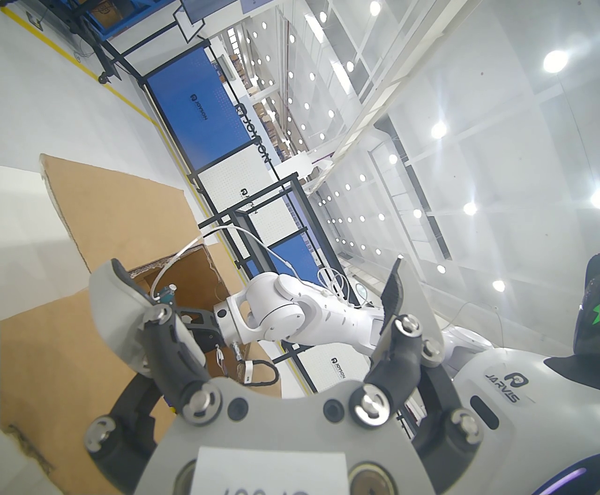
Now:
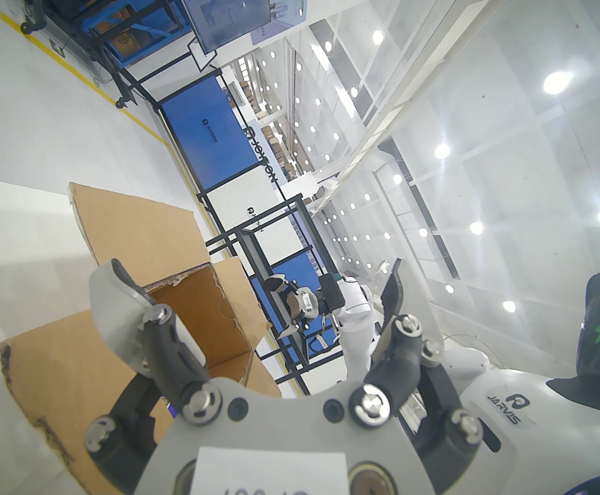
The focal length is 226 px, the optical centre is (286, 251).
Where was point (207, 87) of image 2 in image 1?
[195, 60]
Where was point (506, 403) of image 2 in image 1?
[504, 382]
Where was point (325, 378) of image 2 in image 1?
[321, 357]
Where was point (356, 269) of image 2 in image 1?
[351, 250]
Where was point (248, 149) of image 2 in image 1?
[240, 127]
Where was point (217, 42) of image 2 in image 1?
[205, 10]
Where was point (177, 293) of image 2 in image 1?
[168, 277]
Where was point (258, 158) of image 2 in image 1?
[251, 137]
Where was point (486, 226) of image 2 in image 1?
[480, 207]
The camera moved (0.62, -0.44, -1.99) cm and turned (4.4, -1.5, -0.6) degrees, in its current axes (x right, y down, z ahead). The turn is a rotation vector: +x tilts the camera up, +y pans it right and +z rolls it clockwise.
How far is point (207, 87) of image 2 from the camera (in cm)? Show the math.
Match in image 1: (195, 60)
Lens distortion: too large to triangulate
Depth ~ 316.6 cm
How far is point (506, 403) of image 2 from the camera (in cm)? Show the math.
Match in image 1: (504, 382)
Lens distortion: too large to triangulate
Depth ~ 35.0 cm
